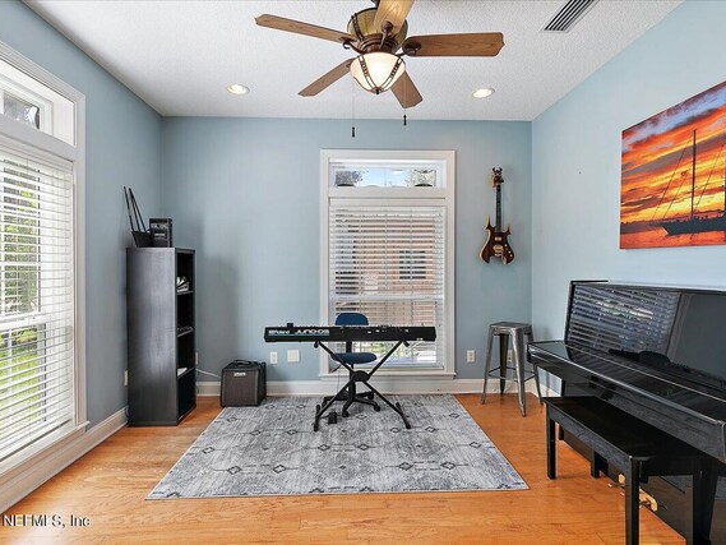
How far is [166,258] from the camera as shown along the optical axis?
309 cm

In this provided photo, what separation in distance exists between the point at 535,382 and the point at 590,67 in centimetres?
270

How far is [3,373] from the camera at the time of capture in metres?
2.07

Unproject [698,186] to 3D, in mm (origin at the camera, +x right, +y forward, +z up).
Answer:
(1763, 2056, 449)

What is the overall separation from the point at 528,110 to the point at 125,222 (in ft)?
12.0

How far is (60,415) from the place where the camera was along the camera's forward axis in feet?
8.04

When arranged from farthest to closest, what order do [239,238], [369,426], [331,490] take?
[239,238] > [369,426] > [331,490]

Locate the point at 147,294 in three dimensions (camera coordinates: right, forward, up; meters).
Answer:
(-1.73, 3.09, -0.17)

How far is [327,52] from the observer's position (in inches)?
104

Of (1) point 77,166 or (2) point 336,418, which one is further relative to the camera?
(2) point 336,418

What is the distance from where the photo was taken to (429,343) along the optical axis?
390cm

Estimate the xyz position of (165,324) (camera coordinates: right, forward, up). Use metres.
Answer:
(-1.58, 3.09, -0.42)

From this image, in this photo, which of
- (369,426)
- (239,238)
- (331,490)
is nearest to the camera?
(331,490)

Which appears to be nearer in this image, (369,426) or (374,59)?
(374,59)

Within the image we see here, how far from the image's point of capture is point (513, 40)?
249 cm

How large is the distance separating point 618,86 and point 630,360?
6.15 ft

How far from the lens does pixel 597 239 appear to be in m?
2.91

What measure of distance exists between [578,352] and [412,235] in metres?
1.87

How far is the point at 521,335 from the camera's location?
343 centimetres

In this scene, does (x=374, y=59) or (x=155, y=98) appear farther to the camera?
(x=155, y=98)

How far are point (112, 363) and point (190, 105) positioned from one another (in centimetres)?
228

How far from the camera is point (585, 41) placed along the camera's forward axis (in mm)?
2518

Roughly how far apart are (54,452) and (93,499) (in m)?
0.50
